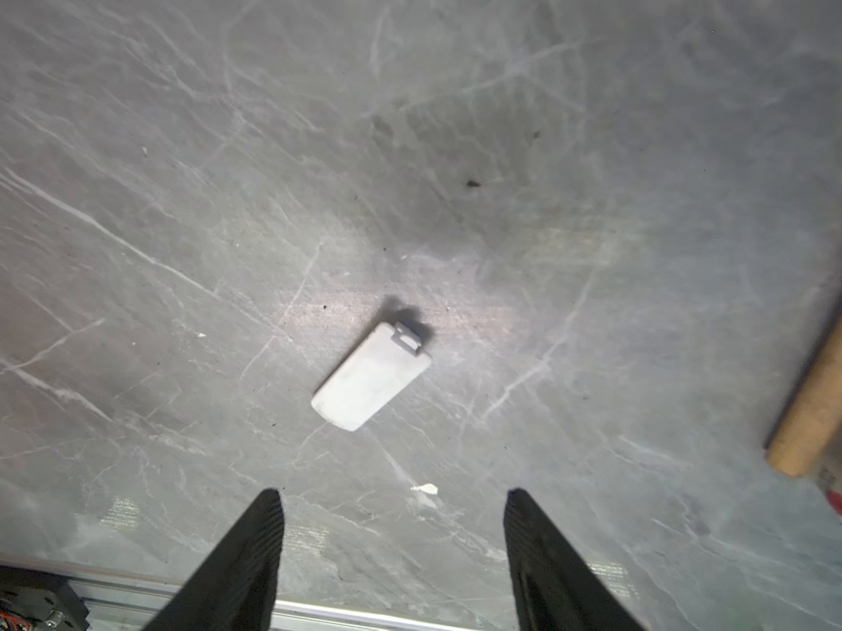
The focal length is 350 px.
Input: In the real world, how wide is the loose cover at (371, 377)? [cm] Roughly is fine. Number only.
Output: 3
